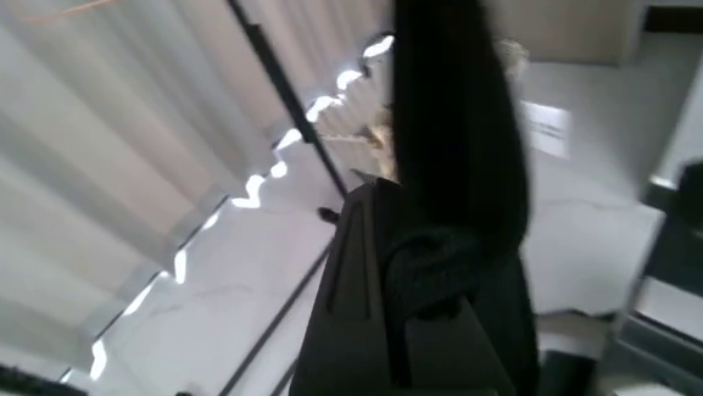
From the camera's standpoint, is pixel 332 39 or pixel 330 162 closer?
pixel 330 162

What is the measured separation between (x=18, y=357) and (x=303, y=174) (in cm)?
108.4

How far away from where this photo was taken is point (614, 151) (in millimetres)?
1196

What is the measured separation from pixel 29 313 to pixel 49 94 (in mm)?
679

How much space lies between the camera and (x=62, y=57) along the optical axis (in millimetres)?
1035

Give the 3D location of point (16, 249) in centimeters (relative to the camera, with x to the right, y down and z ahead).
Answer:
(-96.9, 14.8, 110.4)

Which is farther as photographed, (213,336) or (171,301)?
(171,301)

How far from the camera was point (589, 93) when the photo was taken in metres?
1.363

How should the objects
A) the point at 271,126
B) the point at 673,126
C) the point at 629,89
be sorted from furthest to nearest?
1. the point at 271,126
2. the point at 629,89
3. the point at 673,126

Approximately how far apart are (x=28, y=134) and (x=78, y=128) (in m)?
0.121

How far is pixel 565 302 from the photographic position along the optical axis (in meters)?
0.981

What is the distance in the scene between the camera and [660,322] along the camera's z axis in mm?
451

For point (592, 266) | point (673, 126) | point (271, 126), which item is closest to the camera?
point (592, 266)

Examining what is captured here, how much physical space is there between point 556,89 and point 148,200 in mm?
1495

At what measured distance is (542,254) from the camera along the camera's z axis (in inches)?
42.36

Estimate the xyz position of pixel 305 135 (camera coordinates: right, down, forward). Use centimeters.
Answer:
(-11.3, -15.1, 96.6)

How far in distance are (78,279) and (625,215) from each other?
5.472 feet

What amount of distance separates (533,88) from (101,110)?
4.731 ft

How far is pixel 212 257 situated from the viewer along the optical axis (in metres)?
1.461

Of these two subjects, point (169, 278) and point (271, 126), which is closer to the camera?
point (169, 278)

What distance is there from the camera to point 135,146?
1.273 m

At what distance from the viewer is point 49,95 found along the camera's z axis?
1.043m

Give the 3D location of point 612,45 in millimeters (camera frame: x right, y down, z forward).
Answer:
(888, -519, 1366)
